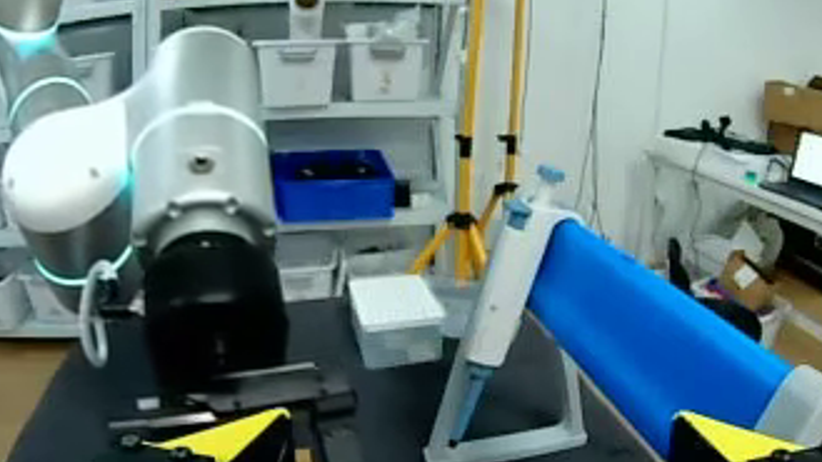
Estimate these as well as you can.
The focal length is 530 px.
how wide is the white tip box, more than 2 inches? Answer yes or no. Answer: yes
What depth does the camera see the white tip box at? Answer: 25.4 inches
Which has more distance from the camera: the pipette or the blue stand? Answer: the pipette
